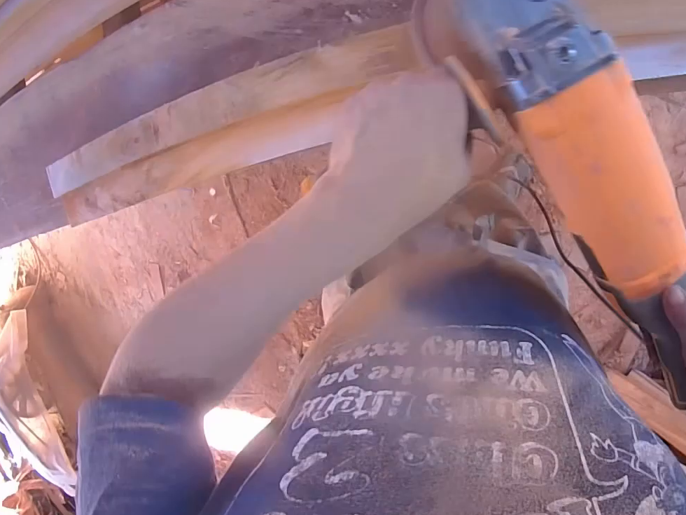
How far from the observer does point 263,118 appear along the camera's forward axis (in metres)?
0.391

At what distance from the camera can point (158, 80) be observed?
0.438 m

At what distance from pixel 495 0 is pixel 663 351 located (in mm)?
299

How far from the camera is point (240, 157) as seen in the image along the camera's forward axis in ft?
1.344

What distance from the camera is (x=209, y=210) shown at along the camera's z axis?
4.628 feet

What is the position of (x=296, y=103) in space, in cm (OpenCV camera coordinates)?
(-4.7, -14.0, 38.0)

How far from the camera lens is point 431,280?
356mm

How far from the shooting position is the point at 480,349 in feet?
0.873

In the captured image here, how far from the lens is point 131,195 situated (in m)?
0.459

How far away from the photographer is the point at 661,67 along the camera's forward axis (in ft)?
0.999

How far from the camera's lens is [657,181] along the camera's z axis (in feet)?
0.735

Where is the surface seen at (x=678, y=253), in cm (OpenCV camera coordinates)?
(23.3, 0.1, 23.6)

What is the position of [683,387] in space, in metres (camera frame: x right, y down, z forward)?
(0.301, 0.129, 0.289)
